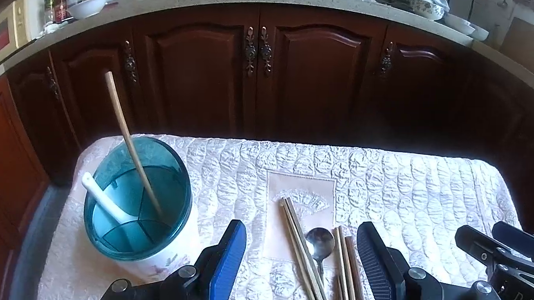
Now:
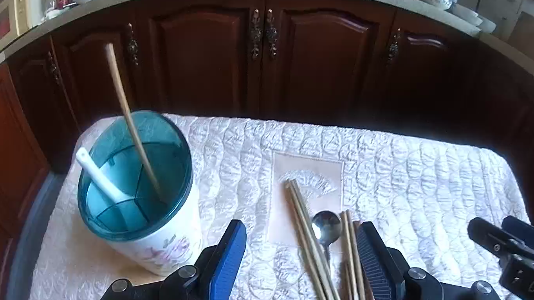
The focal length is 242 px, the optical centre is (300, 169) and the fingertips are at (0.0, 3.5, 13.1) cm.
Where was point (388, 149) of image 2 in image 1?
[379, 165]
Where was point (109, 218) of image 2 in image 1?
[114, 238]
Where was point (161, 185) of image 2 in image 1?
[163, 206]
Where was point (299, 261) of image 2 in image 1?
[294, 276]
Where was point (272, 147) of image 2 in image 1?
[267, 167]
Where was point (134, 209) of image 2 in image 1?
[138, 230]
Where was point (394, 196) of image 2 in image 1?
[385, 211]
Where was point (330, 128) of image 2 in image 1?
[322, 147]
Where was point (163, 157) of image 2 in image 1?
[163, 180]
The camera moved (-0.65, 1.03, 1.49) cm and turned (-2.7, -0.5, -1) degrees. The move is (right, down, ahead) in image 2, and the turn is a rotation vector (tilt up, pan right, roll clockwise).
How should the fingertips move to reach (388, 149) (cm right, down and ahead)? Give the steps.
In image 1: (379, 165)
Lens distortion: small
Corrected for the turn = (379, 165) rotated by (2.7, 0.5, 1) degrees = (382, 155)
Parallax in x = 382 − 388 = -6 px, too small to triangulate
Estimated depth ≈ 34.9 cm
Right of the camera ≈ 13.3 cm
Down from the camera ≈ -3.1 cm
Offset = (right, down, depth) − fingertips = (13.3, -3.1, 34.9) − (0.0, 3.5, 13.1) = (13.3, -6.6, 21.8) cm
Between the fingers? no
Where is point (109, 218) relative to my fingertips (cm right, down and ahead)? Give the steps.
In image 1: (114, 238)
Lens distortion: too large to triangulate
Estimated depth ≈ 17.3 cm
Right of the camera ≈ -18.1 cm
Down from the camera ≈ 4.6 cm
Offset = (right, down, depth) − fingertips = (-18.1, 4.6, 17.3) − (0.0, 3.5, 13.1) = (-18.1, 1.1, 4.2) cm
Between the fingers? no
